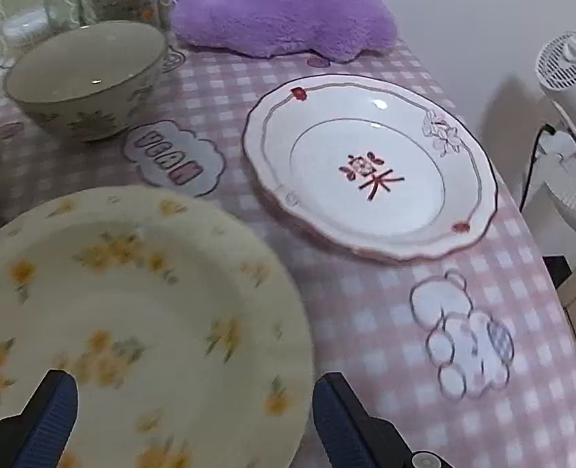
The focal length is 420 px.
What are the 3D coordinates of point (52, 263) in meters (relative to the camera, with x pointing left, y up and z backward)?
(0.132, -0.015, -0.207)

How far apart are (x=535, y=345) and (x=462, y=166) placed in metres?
0.133

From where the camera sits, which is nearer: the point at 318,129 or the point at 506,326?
the point at 506,326

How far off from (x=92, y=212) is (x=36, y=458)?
0.558 ft

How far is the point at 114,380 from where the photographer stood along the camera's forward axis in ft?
0.610

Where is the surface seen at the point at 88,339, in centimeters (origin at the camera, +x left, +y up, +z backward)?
(10.4, -5.6, -19.6)

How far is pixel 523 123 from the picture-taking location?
0.652 metres

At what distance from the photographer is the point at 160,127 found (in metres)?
0.314

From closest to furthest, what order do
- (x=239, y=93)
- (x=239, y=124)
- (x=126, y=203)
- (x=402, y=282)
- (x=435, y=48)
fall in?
(x=126, y=203)
(x=402, y=282)
(x=239, y=124)
(x=239, y=93)
(x=435, y=48)

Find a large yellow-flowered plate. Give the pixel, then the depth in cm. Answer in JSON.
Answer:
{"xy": [117, 369], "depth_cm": 18.9}

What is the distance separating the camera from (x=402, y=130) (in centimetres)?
31.8

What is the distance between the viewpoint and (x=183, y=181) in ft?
0.908

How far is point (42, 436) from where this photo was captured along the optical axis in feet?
0.239

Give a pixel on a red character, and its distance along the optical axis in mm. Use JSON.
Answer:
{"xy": [369, 174], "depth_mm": 291}

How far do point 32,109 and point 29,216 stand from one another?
7.7 cm

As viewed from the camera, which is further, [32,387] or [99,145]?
[99,145]

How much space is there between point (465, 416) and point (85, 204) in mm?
246

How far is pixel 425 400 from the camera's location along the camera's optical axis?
20.3cm

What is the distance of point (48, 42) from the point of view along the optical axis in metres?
0.279
